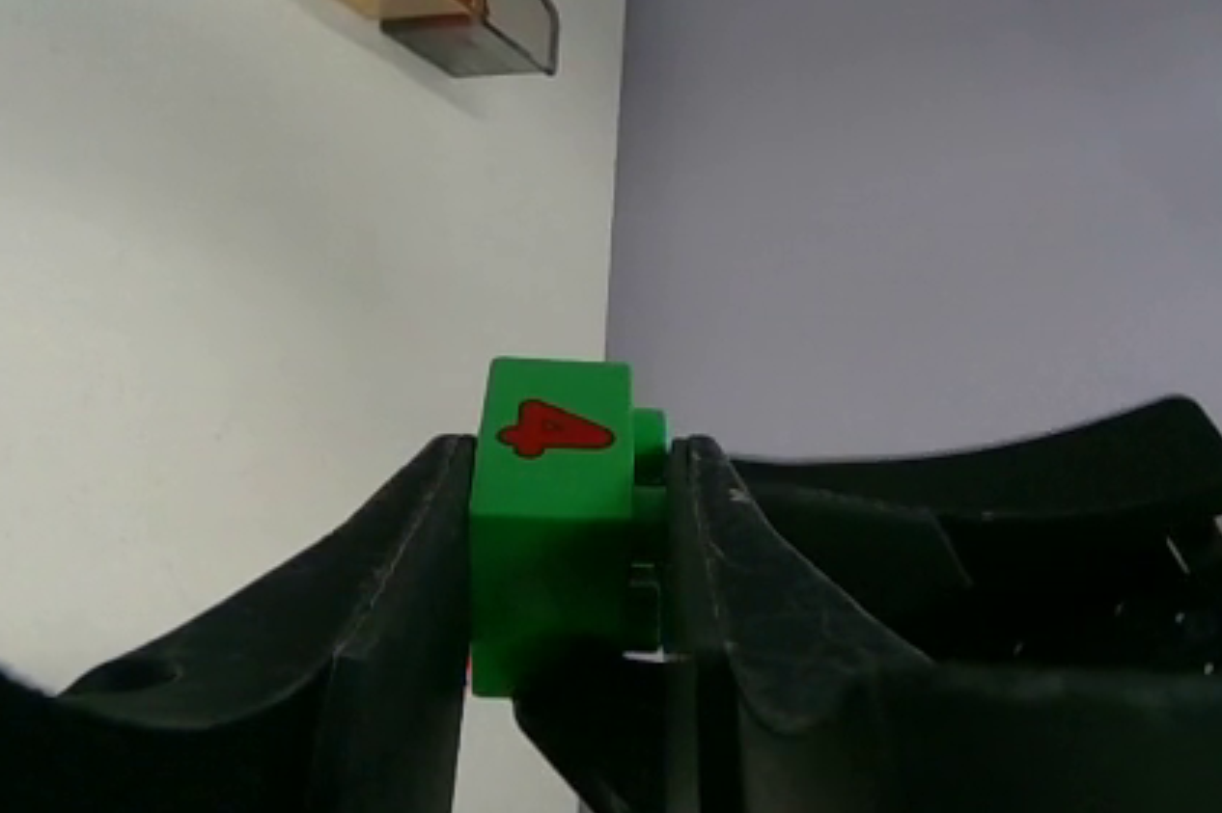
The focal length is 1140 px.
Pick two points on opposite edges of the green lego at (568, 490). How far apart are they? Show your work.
Real size: about 3.6 cm
Edge pixels: (564, 654), (572, 362)
Size in pixels = sqrt((572 - 564)^2 + (654 - 362)^2) = 292 px
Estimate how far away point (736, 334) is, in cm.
84.5
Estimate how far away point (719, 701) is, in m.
0.067
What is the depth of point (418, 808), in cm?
10.1
